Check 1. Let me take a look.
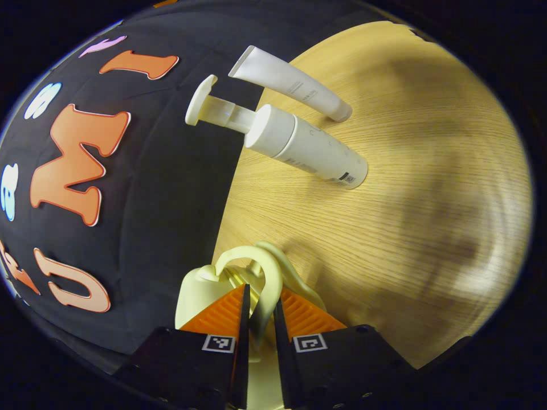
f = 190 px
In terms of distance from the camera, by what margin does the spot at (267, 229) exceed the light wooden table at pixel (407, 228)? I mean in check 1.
193 mm.
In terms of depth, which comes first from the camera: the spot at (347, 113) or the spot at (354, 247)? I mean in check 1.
The spot at (354, 247).
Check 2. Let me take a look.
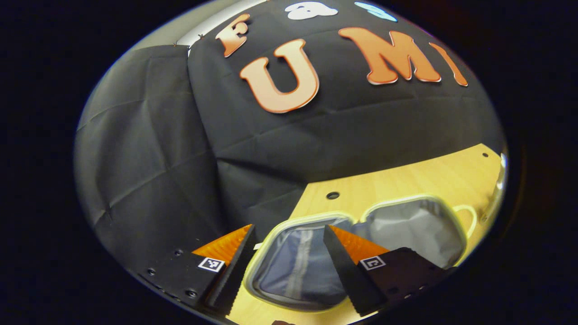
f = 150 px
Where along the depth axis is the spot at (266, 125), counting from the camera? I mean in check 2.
610 mm.
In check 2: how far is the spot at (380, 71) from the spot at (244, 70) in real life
547 mm.
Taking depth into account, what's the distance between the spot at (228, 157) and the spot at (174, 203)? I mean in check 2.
393 mm.
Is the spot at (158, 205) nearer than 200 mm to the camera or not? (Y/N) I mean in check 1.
N.
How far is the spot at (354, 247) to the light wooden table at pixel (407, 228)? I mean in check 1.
59 mm.
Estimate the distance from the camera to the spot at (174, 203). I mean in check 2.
468 mm.
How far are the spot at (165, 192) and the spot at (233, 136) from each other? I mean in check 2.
450 mm.
